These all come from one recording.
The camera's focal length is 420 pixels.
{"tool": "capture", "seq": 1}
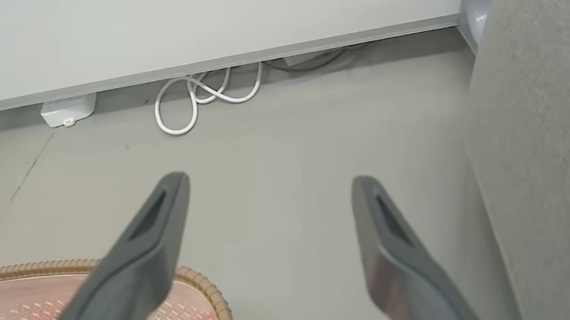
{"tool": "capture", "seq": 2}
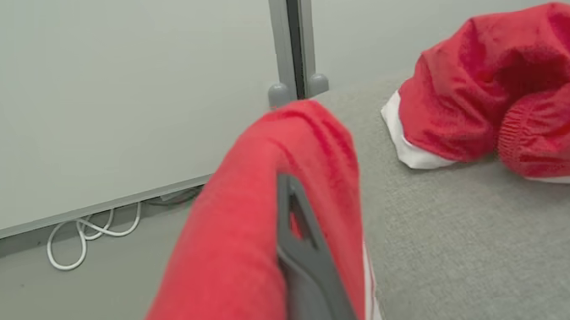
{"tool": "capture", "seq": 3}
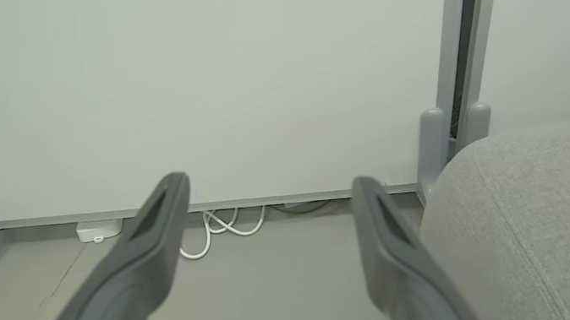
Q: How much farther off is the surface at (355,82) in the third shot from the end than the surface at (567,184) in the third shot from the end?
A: 46.9cm
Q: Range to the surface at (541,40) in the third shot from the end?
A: 23.6cm
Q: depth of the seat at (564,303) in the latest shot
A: 26.8cm
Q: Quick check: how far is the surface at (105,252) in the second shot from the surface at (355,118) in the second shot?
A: 62.4cm
